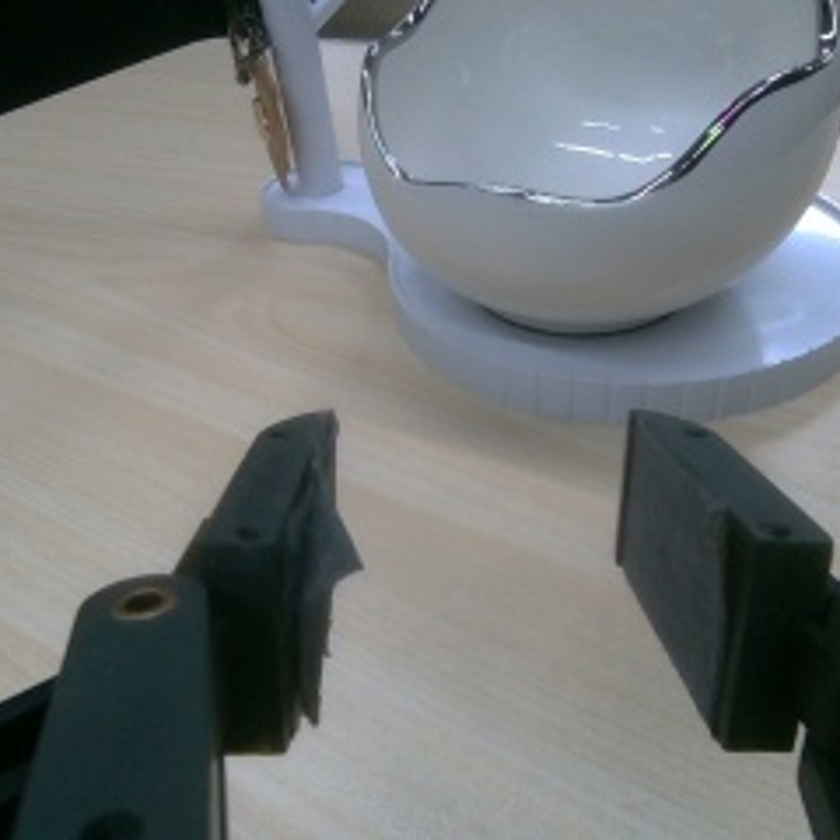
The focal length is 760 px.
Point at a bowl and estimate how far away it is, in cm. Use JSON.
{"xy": [600, 134], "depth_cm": 26.3}
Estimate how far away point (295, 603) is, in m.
0.076
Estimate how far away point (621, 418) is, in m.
0.222
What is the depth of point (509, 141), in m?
0.262
